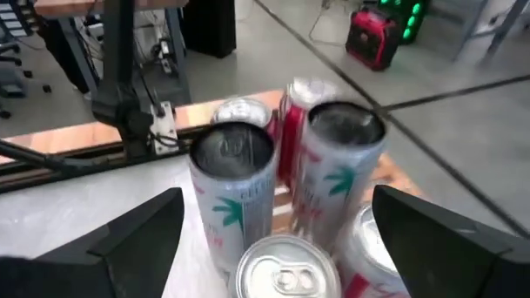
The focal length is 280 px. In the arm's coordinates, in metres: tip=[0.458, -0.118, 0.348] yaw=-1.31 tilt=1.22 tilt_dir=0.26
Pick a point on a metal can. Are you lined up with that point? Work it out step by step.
Metal can: at (374, 288)
Spot straight below the gripper: (273, 278)
Offset right in the image ≈ 0.057 m
Offset up in the image ≈ 0.000 m
Image right, in the arm's axes = (cos(yaw), sin(yaw)) = (cos(-1.31), sin(-1.31)) = (0.258, -0.966)
Image up, in the arm's axes = (-sin(yaw), cos(yaw)) = (0.966, 0.258)
Move = offset right × image right + offset up × image up = 0.057 × (0.258, -0.966) + 0.000 × (0.966, 0.258) = (0.015, -0.055) m
Goal = tip + move = (0.458, -0.118) + (0.015, -0.055) = (0.473, -0.173) m
Length of the move = √(0.015² + (-0.055)²) = 0.057 m
Lined up (within 0.02 m)? 0.057 ≥ 0.02, so no
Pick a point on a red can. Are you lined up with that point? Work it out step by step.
Red can: at (308, 91)
Spot straight below the gripper: (273, 278)
Offset right in the image ≈ 0.044 m
Offset up in the image ≈ 0.175 m
Image right, in the arm's axes = (cos(yaw), sin(yaw)) = (cos(-1.31), sin(-1.31)) = (0.258, -0.966)
Image up, in the arm's axes = (-sin(yaw), cos(yaw)) = (0.966, 0.258)
Move = offset right × image right + offset up × image up = 0.044 × (0.258, -0.966) + 0.175 × (0.966, 0.258) = (0.180, 0.003) m
Goal = tip + move = (0.458, -0.118) + (0.180, 0.003) = (0.638, -0.115) m
Length of the move = √(0.180² + 0.003²) = 0.180 m
Lined up (within 0.02 m)? 0.180 ≥ 0.02, so no
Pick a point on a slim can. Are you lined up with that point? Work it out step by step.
Slim can: at (243, 109)
Spot straight below the gripper: (273, 278)
Offset right in the image ≈ -0.019 m
Offset up in the image ≈ 0.159 m
Image right, in the arm's axes = (cos(yaw), sin(yaw)) = (cos(-1.31), sin(-1.31)) = (0.258, -0.966)
Image up, in the arm's axes = (-sin(yaw), cos(yaw)) = (0.966, 0.258)
Move = offset right × image right + offset up × image up = -0.019 × (0.258, -0.966) + 0.159 × (0.966, 0.258) = (0.149, 0.059) m
Goal = tip + move = (0.458, -0.118) + (0.149, 0.059) = (0.607, -0.059) m
Length of the move = √(0.149² + 0.059²) = 0.160 m
Lined up (within 0.02 m)? 0.160 ≥ 0.02, so no
